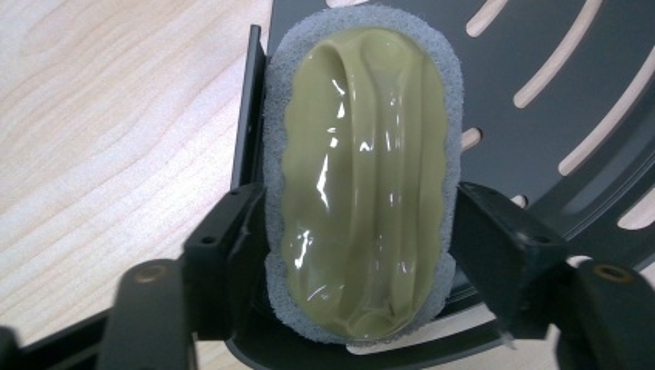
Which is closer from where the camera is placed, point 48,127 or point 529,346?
point 48,127

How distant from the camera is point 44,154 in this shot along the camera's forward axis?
0.480ft

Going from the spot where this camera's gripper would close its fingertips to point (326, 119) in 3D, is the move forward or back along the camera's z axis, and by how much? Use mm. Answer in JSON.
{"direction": "back", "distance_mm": 19}

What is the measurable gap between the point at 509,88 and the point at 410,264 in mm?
111

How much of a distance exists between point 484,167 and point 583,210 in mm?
56

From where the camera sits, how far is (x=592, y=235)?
0.516 feet

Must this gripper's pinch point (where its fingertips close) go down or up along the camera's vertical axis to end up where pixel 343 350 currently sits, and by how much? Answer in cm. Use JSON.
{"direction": "down", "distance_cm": 5.7}

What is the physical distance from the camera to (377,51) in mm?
93

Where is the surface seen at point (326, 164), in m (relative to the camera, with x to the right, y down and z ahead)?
(0.000, -0.006, 0.095)

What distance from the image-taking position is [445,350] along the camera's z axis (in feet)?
0.426

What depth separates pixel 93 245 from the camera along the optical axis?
0.152 meters

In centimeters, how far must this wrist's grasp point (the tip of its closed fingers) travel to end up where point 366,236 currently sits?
2.1

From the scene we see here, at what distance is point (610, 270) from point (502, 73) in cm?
11.8

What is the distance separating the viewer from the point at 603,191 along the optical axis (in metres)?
0.165

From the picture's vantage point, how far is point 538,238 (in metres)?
0.071

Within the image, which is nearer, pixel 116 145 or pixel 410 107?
pixel 410 107

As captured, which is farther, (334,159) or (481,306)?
(481,306)

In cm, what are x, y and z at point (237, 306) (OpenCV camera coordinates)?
(-2.0, 2.7, 7.5)

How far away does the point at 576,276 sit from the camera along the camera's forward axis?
0.065 meters

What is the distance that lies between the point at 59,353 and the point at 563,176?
0.197 metres

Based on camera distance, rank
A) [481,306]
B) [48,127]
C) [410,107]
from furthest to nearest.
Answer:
[481,306] > [48,127] > [410,107]

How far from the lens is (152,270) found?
0.220ft

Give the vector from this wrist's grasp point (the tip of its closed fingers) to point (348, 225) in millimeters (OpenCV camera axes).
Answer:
(-4, 4, -19)

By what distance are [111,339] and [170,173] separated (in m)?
0.110

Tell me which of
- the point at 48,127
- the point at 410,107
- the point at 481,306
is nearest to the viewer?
the point at 410,107

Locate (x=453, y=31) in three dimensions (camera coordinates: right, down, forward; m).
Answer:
(0.058, -0.071, 0.153)

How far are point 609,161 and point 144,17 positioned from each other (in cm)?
22.7
